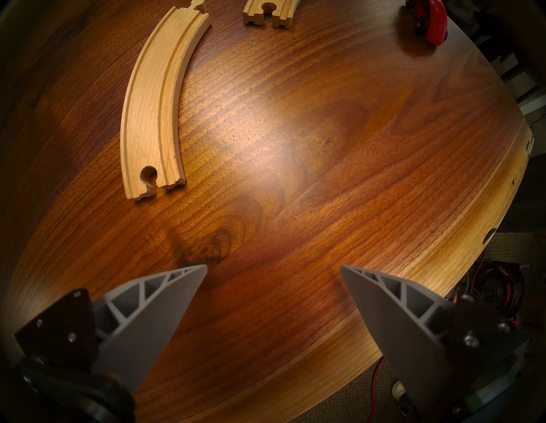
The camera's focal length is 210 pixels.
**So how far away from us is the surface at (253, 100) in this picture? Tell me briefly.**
The depth is 14.7 centimeters.

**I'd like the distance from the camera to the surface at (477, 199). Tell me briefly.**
14.9 centimeters.

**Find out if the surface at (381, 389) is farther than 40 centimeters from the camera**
yep

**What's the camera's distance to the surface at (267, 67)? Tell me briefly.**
It's 14.9 centimeters away.

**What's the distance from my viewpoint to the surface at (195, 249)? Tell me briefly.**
Close to 14.0 centimeters.

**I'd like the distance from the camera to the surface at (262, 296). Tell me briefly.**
Roughly 14.0 centimeters.

